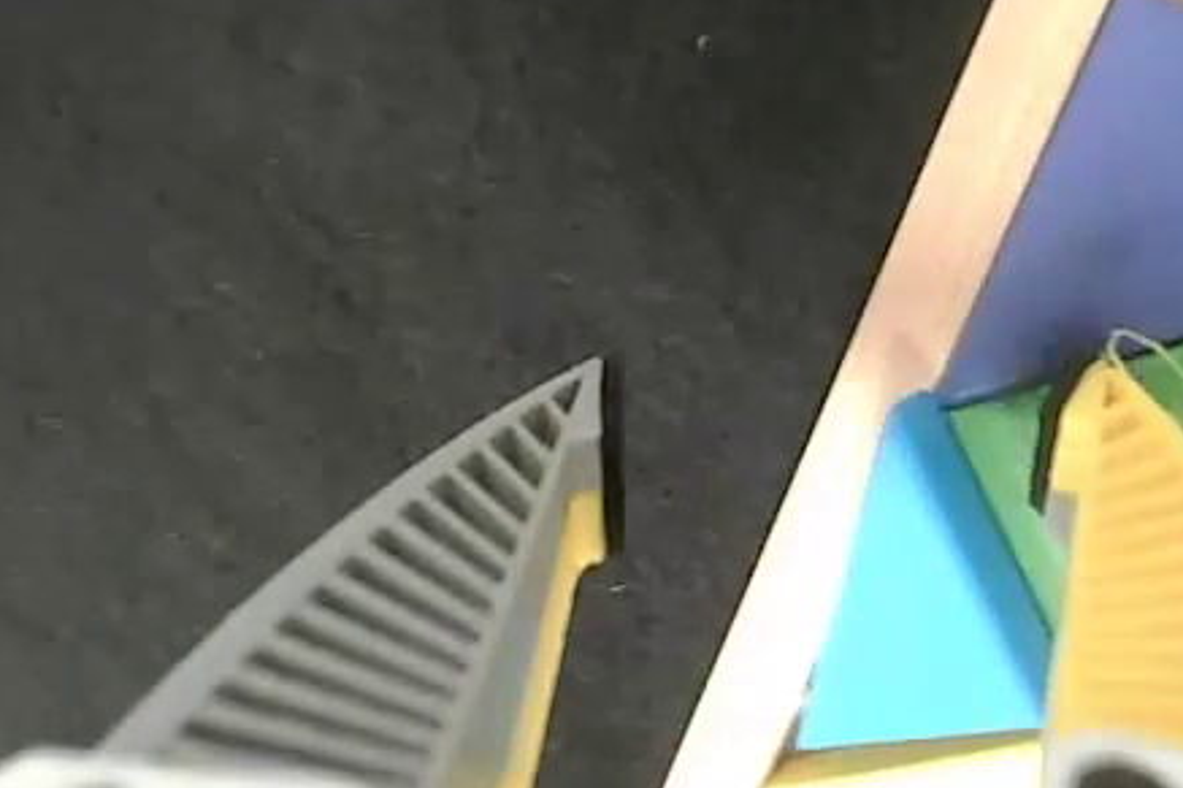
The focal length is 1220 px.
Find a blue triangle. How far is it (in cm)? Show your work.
Location: (938, 643)
Opposite edges: (848, 568), (1041, 620)
Apparent size = sqrt((1041 - 848)**2 + (620 - 568)**2) = 200 px
Actual size ~ 2.5 cm
Depth = focal length * actual size / apparent size = 1220 * 2.5 / 200 = 15.2 cm
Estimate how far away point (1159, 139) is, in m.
0.14
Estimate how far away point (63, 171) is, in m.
0.22
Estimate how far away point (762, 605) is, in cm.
16.8
